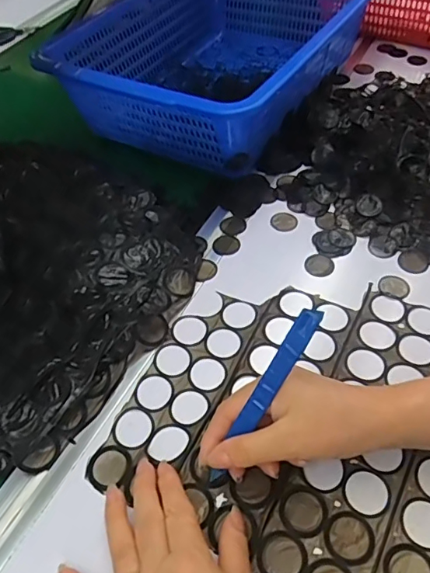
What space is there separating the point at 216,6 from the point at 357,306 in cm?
55.8

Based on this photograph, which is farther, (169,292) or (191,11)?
(191,11)

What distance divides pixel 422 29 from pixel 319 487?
0.660 m

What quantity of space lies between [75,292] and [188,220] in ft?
0.515

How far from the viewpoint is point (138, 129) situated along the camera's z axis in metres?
0.574

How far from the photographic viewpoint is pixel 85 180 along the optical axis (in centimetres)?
53.2

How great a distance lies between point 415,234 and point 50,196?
0.379 metres

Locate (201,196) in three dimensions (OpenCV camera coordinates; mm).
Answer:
(-16, -101, 555)

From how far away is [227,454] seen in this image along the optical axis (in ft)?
1.099

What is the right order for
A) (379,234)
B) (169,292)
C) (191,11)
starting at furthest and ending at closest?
(191,11), (379,234), (169,292)

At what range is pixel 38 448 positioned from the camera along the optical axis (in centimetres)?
37.8

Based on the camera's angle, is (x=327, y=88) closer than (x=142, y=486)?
No

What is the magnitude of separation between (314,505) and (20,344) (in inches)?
10.25

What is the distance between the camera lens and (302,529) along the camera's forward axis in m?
0.342

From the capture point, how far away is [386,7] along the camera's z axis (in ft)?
2.311

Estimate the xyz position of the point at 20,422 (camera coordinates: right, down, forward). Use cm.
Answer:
(-14.5, 10.2, 37.6)

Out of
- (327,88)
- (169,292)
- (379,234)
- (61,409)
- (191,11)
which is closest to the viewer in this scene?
(61,409)

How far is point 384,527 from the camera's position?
1.111 ft

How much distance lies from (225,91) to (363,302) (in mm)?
401

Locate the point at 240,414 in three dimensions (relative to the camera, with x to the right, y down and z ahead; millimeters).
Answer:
(18, 88, 344)

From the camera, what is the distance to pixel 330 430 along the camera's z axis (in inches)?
12.50

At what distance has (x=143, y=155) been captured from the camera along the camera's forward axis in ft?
2.003

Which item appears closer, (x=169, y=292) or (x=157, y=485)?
(x=157, y=485)
